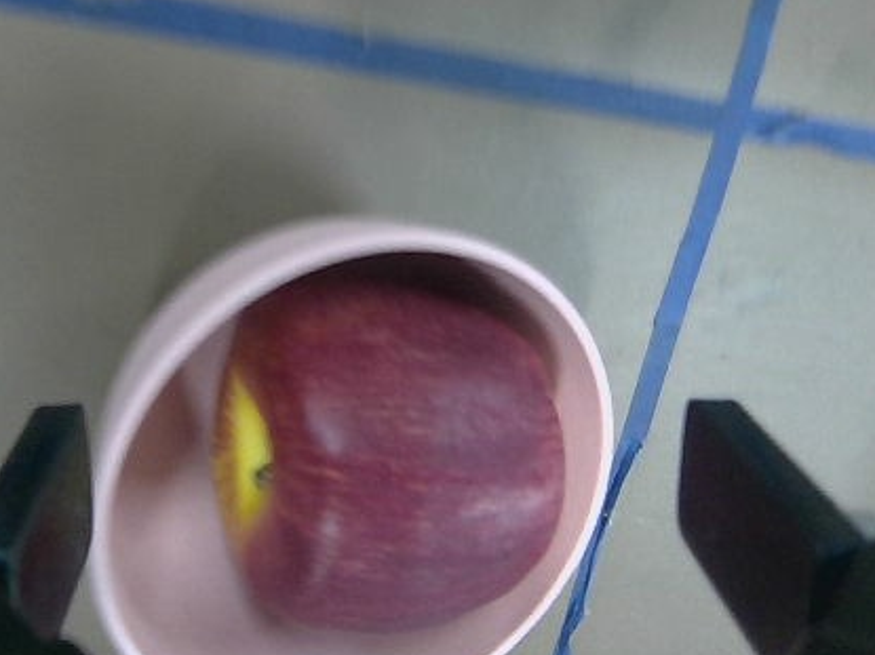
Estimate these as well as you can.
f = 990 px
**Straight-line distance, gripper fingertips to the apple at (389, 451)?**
0.04 m

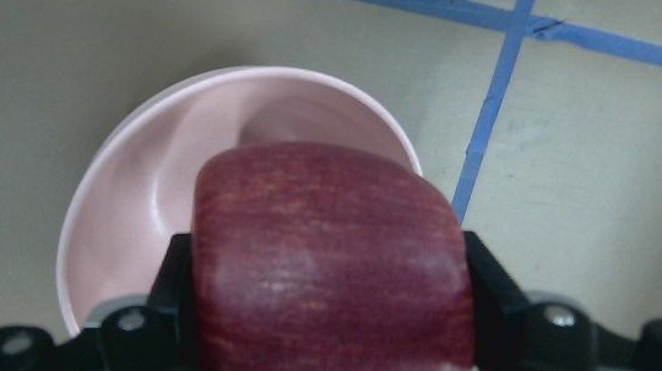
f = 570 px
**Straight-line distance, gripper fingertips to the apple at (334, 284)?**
0.04 m

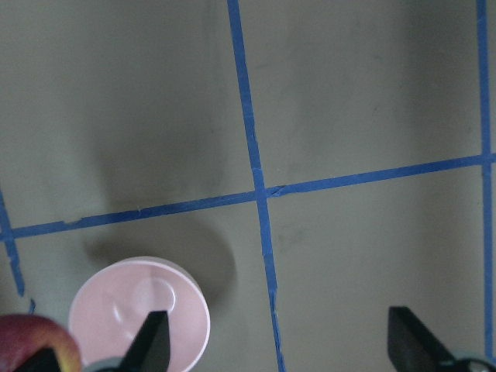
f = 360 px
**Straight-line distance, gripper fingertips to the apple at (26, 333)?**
0.17 m

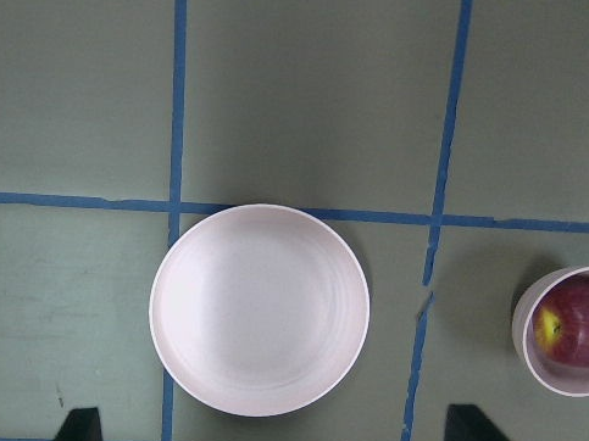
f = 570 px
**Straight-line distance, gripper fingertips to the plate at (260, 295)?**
0.37 m

